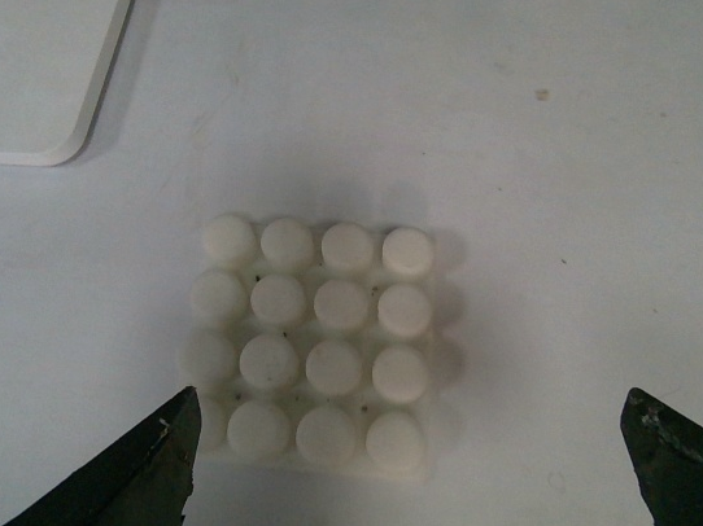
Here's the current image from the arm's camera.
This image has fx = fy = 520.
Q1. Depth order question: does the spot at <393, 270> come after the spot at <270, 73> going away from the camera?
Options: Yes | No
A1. No

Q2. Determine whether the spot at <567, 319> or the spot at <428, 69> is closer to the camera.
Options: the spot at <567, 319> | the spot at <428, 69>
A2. the spot at <567, 319>

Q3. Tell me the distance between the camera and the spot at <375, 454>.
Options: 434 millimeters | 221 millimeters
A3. 221 millimeters

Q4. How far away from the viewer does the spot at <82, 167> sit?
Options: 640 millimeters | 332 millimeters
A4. 332 millimeters

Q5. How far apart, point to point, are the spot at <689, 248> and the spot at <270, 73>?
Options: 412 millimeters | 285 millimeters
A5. 285 millimeters

